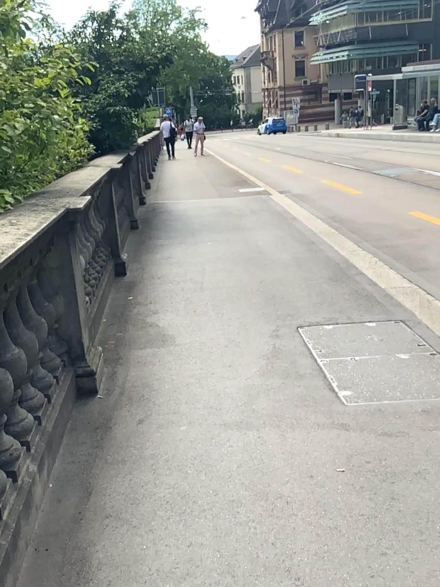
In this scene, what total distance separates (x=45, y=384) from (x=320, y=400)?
1347 millimetres

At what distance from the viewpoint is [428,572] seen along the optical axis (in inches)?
88.7

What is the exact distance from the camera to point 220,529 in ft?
8.32

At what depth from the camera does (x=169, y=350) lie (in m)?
4.34

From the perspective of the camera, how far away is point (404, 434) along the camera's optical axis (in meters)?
3.14

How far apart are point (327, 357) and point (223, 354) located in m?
0.61

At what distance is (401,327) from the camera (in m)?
4.68

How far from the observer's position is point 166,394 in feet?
12.2

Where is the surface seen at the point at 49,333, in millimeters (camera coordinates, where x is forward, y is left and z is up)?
(3551, 855, -203)

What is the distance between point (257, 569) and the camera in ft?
7.55

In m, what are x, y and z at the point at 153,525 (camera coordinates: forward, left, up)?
(2.57, 0.24, -0.84)

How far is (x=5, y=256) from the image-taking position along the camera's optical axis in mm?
2081

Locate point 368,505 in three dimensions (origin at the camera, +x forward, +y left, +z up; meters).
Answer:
(2.65, -0.55, -0.78)

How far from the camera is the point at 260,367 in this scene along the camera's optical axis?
159 inches
